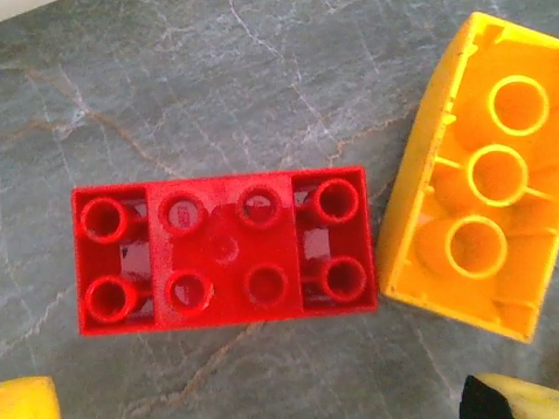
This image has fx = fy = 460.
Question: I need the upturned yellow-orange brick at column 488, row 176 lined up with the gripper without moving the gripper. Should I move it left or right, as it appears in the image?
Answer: left

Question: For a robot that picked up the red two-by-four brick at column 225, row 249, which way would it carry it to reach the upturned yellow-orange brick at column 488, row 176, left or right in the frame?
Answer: right

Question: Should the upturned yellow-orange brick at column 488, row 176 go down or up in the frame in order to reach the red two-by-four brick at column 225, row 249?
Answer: down

